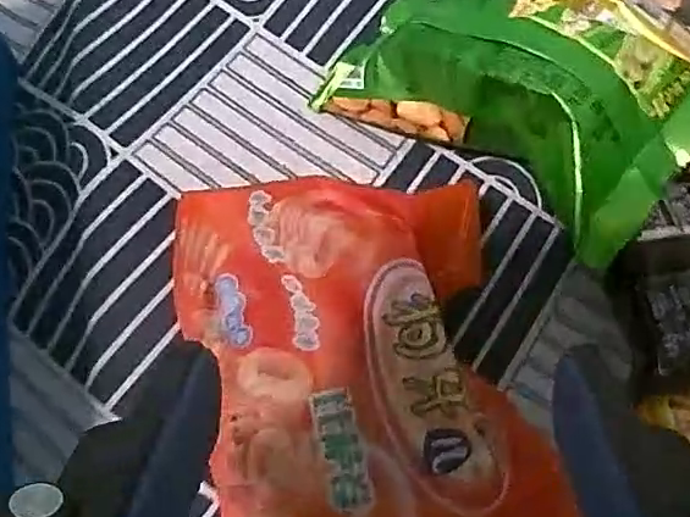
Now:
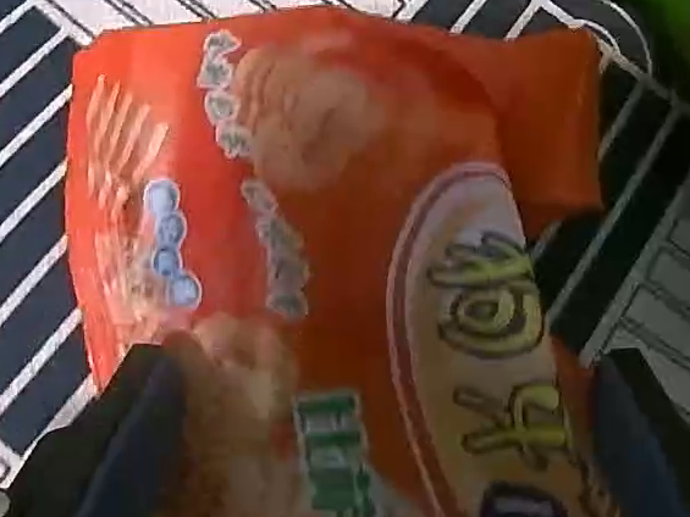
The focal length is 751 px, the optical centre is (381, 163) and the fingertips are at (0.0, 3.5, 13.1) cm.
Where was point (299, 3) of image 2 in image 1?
[310, 173]
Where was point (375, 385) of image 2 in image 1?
[358, 383]
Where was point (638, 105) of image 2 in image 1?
[532, 225]
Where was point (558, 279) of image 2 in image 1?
[460, 319]
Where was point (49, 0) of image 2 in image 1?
[157, 173]
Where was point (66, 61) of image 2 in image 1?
[172, 211]
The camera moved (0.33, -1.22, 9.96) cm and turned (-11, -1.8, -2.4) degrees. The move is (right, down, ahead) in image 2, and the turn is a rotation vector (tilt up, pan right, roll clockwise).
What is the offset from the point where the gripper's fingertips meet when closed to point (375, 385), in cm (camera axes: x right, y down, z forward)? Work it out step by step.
In image 1: (358, 383)
Lens distortion: small
Corrected for the turn = (358, 383) rotated by (11, 1.8, 2.4) degrees = (376, 232)
Parallax in y = 232 − 385 = -153 px
Pixels from centre = 232 − 163 = 69 px
Depth = (focal length × move down − pixels from centre × move ahead) / parallax = (751 × (-1.22) − 69 × 9.96) / (-153) = (-916.22 − 687.24) / (-153) = -1603.46 / (-153) = 10.5 cm
Right of the camera = (x − centre x) × depth / focal length = (375 − 381) × 10.5 / 751 = -0.1 cm
Down from the camera = (y − centre y) × depth / focal length = (385 − 163) × 10.5 / 751 = 3.1 cm
Offset = (right, down, depth) − fingertips = (-0.1, 3.1, 10.5) − (0.0, 3.5, 13.1) = (-0.1, -0.4, -2.6) cm
Would the fingertips close on that exact spot? yes
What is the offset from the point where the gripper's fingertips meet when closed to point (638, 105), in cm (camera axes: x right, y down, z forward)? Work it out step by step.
In image 1: (532, 225)
Lens distortion: too large to triangulate
Depth by eye ≈ 16.5 cm
Right of the camera ≈ 5.9 cm
Down from the camera ≈ -1.3 cm
Offset = (right, down, depth) − fingertips = (5.9, -1.3, 16.5) − (0.0, 3.5, 13.1) = (5.9, -4.8, 3.4) cm
Would the fingertips close on that exact spot? no
